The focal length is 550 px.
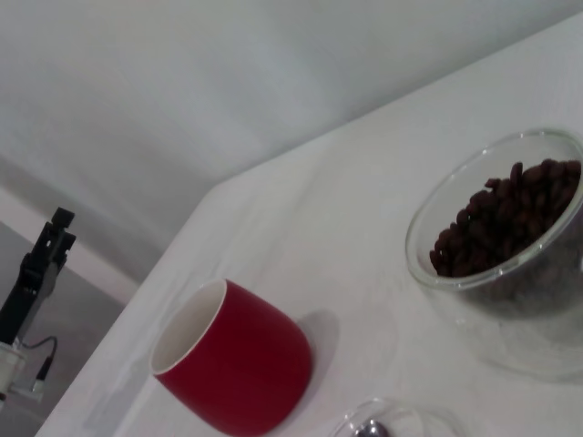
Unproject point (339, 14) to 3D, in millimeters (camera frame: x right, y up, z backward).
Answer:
(41, 204, -549)

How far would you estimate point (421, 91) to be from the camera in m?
0.552

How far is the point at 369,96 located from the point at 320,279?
10.20 inches

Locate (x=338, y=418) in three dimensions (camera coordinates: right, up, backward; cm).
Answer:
(2.4, -11.7, -32.8)

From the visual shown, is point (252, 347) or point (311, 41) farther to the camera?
point (311, 41)

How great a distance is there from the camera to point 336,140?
2.107ft

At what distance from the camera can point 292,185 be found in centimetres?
65.4

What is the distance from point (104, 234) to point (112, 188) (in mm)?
278

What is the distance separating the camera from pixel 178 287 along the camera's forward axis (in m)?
0.733

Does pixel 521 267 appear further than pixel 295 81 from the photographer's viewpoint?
No

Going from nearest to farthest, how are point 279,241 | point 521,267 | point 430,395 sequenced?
1. point 521,267
2. point 430,395
3. point 279,241

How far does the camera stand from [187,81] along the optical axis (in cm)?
74.0

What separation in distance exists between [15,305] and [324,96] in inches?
16.35

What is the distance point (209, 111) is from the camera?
30.45 inches

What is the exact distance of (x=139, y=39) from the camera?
71.2 centimetres

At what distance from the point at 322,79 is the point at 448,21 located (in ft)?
0.550

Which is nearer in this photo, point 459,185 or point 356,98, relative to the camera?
point 459,185

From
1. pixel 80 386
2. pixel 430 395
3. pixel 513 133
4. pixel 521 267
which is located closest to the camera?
pixel 521 267

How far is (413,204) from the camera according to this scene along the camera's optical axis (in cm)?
42.1

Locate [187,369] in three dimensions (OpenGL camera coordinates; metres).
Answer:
(-0.067, -0.091, -0.337)

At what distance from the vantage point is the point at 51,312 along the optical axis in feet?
5.213

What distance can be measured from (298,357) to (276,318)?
3.0 cm

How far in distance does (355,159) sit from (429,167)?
13.2 centimetres
